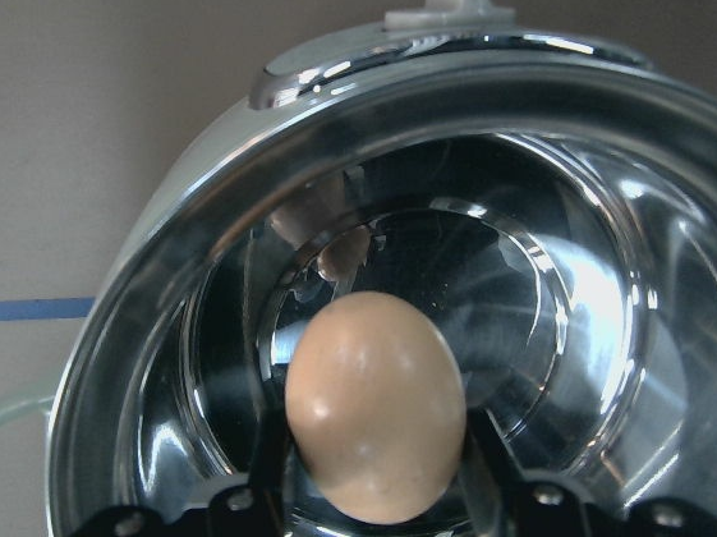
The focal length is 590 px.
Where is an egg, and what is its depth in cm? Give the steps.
Pixel: (373, 390)
Opposite edges: (285, 407), (464, 407)
Span in the image = 464 - 285 = 179 px
Physical span ≈ 4.4 cm
Distance = focal length · physical span / span in the image = 590 · 4.4 / 179 = 14.5 cm
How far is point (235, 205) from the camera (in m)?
0.14
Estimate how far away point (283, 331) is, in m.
0.24
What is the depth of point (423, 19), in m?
0.16
